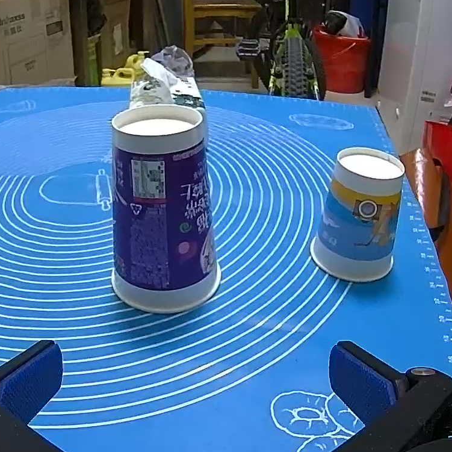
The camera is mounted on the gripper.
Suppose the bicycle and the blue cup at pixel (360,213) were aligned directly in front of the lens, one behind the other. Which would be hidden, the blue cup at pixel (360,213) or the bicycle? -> The bicycle.
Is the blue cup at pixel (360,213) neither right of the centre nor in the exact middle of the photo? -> No.
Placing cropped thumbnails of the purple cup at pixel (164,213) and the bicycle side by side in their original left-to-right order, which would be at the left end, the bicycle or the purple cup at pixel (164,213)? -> The purple cup.
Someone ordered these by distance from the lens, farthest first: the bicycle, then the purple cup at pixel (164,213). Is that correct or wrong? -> Correct.
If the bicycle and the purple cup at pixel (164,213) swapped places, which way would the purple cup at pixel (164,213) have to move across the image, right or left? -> Right.
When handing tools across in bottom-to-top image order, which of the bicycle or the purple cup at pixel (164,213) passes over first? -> The purple cup.
